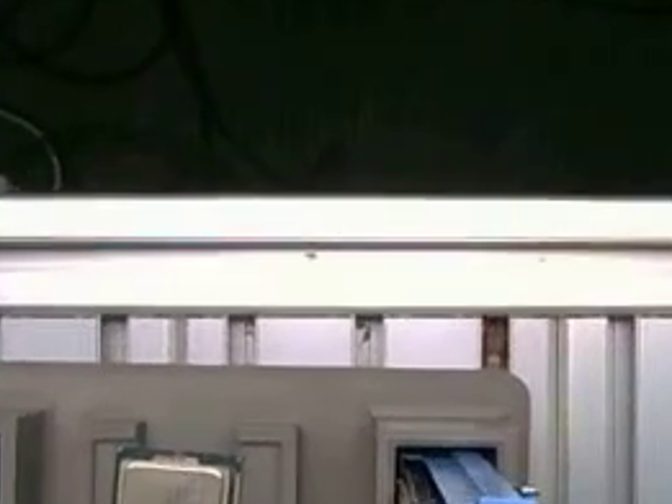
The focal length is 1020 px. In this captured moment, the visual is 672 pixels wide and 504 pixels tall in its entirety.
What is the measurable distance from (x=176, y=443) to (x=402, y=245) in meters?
0.09

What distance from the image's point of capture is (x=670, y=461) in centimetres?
31.2

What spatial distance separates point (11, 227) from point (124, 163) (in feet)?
2.86

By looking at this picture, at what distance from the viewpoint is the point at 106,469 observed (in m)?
0.30

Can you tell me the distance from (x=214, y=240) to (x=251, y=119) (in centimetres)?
86.6

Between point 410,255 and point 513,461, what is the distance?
7.2cm

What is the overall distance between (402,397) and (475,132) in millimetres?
880

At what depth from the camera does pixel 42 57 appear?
1.20 metres

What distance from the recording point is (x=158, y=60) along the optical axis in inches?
46.82

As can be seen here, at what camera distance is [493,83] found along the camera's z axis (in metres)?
1.16

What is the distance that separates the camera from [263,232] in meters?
0.32

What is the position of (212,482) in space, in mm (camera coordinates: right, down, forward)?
(-36, 68, 299)

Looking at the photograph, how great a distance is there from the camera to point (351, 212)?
1.059ft

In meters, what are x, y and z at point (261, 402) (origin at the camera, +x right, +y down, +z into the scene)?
(-0.022, 0.046, 0.311)

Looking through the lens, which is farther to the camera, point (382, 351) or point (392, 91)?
point (392, 91)

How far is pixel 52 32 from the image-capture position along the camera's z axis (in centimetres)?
120.2

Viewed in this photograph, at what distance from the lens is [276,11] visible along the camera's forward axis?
1.18m

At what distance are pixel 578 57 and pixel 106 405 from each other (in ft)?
3.13

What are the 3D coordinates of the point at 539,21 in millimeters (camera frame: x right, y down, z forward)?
(233, -261, 1165)
